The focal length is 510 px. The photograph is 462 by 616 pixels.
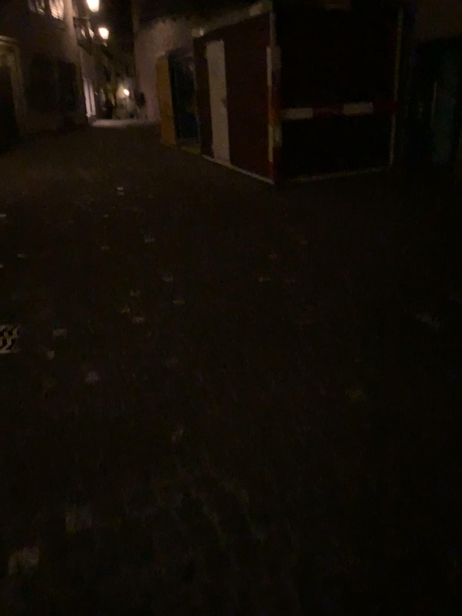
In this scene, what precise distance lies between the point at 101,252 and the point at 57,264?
16.8 inches

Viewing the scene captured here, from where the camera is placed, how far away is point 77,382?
2691mm

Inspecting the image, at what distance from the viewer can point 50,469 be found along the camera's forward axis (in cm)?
206

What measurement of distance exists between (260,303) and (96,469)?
1.76 meters

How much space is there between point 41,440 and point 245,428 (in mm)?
893

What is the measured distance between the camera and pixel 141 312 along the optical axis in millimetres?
3480

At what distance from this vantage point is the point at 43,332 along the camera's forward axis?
3.31m

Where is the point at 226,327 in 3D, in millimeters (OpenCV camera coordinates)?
(-23, 161, 3178)

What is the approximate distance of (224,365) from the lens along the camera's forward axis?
275cm

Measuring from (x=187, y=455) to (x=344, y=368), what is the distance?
3.21 ft

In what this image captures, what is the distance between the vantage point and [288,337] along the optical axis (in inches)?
118

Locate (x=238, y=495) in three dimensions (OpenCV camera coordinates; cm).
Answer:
(3, 71, 187)

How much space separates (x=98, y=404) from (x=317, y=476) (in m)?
1.12

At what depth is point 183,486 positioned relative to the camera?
1.92 metres

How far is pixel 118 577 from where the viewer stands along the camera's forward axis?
1.58m

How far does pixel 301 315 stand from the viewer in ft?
10.7

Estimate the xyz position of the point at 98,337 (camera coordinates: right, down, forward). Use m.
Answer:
(-0.81, 0.22, 3.18)
